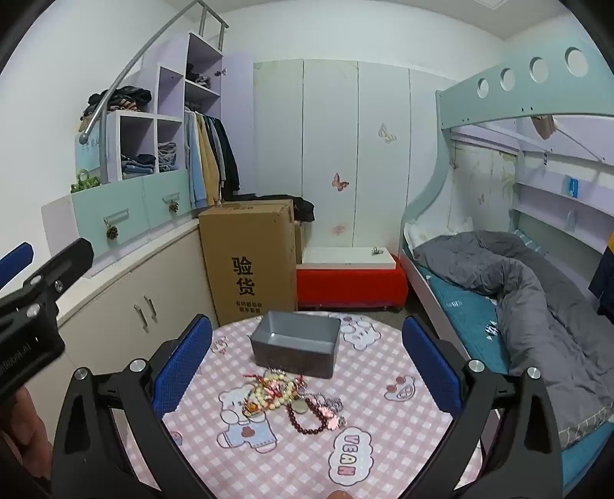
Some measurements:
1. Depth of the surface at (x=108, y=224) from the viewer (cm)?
~62.9 cm
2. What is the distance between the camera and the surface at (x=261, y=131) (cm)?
~155.3 cm
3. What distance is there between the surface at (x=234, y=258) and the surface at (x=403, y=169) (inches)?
~51.8 in
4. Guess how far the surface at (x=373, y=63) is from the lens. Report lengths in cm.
~128.9 cm
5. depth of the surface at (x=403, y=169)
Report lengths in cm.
~156.8 cm
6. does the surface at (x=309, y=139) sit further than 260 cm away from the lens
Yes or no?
no
